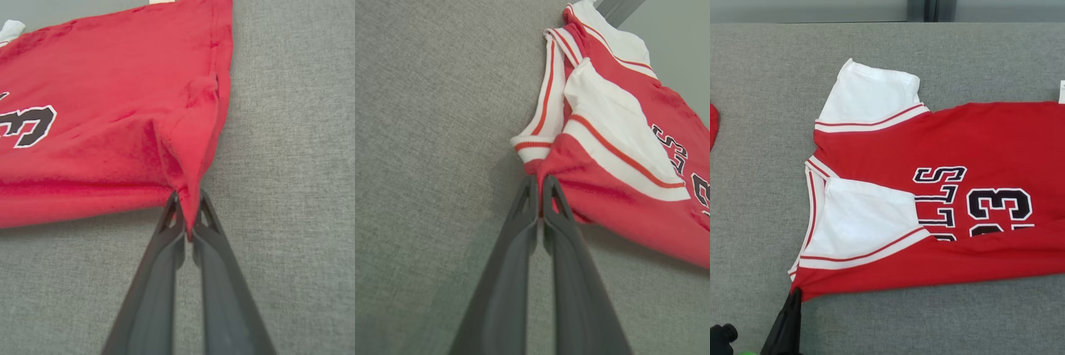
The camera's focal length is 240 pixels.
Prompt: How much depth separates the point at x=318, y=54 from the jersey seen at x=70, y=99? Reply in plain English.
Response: Looks like 1.3 inches.

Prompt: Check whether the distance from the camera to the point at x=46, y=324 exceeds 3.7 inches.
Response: yes

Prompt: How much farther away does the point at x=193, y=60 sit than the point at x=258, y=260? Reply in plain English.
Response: 2.7 inches, approximately.

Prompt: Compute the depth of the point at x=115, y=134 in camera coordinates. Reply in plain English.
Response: I'd estimate 5.7 inches.

